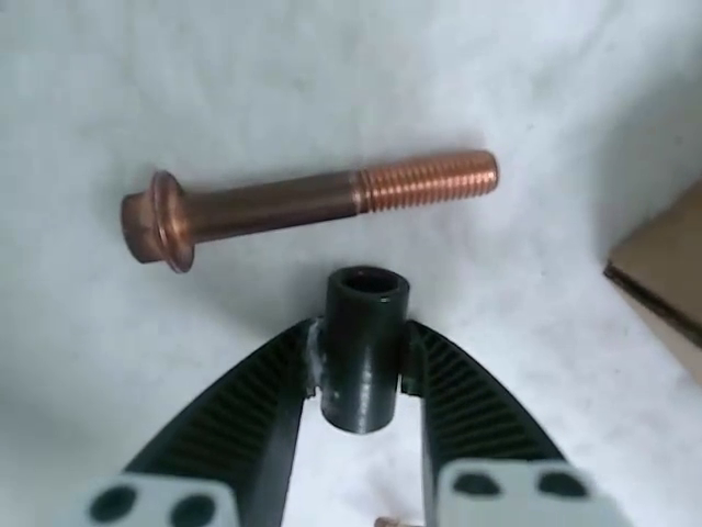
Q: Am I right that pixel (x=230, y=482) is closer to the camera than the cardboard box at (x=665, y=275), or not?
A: yes
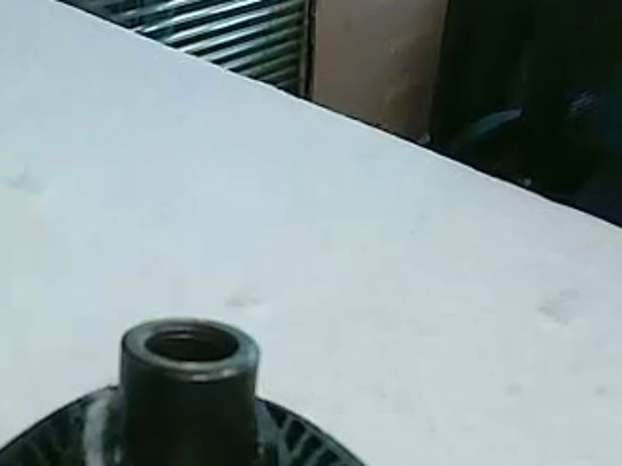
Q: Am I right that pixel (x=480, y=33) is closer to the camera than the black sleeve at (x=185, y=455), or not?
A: no
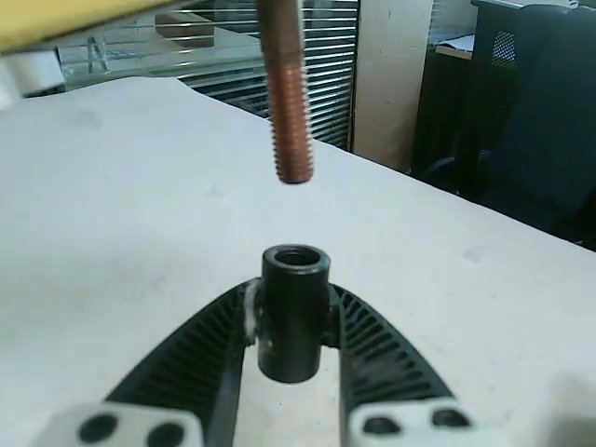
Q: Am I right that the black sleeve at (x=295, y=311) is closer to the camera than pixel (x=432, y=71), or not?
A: yes
